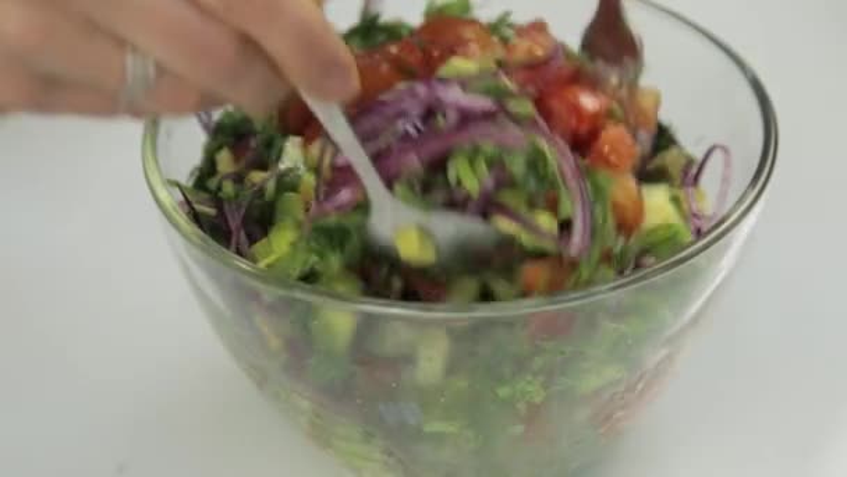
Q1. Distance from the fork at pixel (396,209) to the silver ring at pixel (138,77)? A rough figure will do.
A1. 5 in.

